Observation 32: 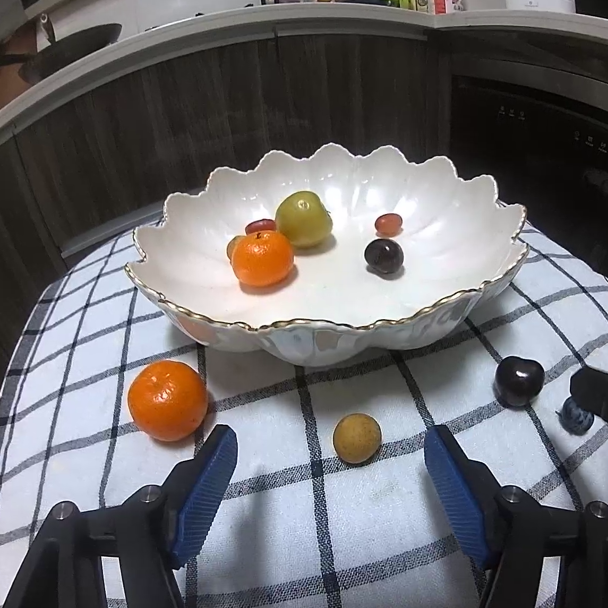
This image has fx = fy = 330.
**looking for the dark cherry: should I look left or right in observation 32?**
right

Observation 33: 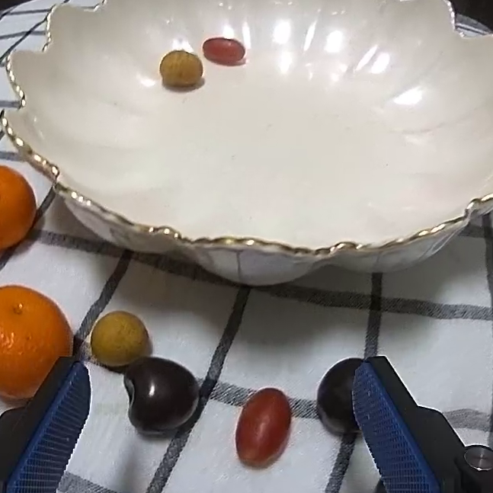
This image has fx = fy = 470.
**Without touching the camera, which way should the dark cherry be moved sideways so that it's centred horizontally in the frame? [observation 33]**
right

